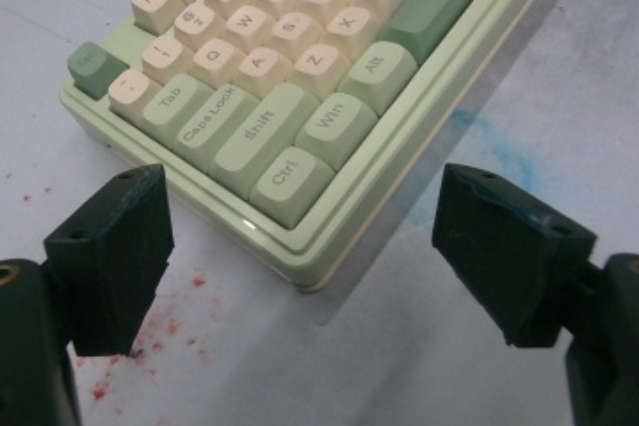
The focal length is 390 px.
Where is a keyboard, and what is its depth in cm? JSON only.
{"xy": [287, 98], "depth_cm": 12.6}
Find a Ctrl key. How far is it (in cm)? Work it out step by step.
Pixel: (298, 177)
Endpoints: (269, 214), (312, 156)
Apparent span = √((312 − 269)² + (214 − 156)²) = 72 px
True span ≈ 2.2 cm
Depth = focal length × true span ÷ apparent span = 390 × 2.2 ÷ 72 = 11.9 cm
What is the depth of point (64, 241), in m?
0.071
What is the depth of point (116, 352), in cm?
7.8
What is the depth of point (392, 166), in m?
0.122
